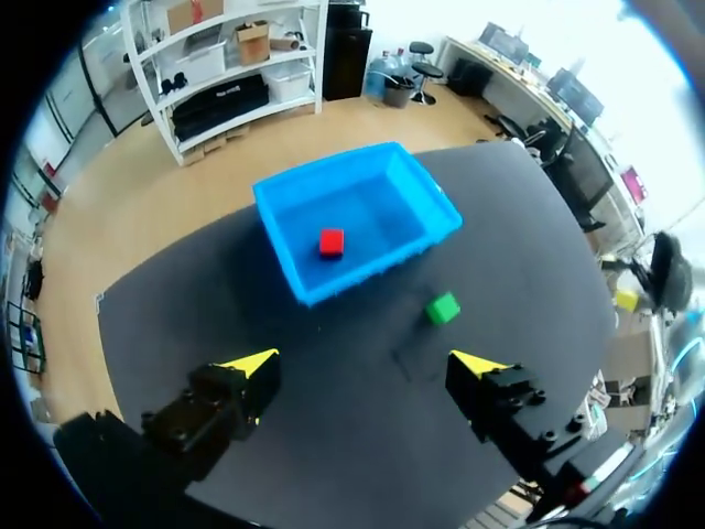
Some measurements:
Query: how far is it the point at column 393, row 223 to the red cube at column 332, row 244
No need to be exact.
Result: Approximately 110 mm.
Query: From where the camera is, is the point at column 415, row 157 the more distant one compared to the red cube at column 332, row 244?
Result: Yes.
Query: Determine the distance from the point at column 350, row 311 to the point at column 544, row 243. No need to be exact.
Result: Approximately 446 mm.
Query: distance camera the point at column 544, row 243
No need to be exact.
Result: Approximately 397 mm.
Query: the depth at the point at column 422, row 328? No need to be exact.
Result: Approximately 298 mm.
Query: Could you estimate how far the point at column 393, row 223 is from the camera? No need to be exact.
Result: Approximately 344 mm.
